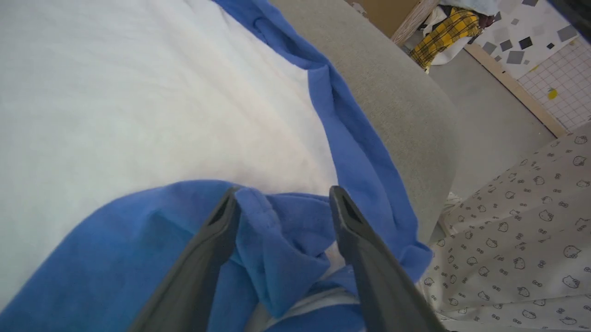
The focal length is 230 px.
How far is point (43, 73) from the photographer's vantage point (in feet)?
0.421

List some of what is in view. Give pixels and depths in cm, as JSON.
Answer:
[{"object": "cartoon-print cloth", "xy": [531, 230], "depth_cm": 33.7}]

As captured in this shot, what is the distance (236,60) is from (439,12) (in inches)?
41.63

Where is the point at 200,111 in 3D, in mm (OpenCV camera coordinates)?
(-63, -32, 153)

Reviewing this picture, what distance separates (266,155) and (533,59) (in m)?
1.686

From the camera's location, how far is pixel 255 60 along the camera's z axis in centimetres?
19.5

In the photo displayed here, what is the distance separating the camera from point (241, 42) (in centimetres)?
19.9

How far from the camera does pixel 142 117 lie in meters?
0.136

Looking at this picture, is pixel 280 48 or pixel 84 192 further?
pixel 280 48

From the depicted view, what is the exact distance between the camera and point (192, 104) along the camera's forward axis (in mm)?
153

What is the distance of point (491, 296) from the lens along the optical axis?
0.379 metres

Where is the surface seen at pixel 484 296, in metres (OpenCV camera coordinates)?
(0.341, 0.247, 0.390)

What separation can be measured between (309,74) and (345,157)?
0.085m

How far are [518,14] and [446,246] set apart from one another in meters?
1.349

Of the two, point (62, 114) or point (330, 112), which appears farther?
point (330, 112)

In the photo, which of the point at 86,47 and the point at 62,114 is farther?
the point at 86,47

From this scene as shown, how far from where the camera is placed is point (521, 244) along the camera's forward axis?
1.118 ft

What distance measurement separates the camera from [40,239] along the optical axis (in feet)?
0.309
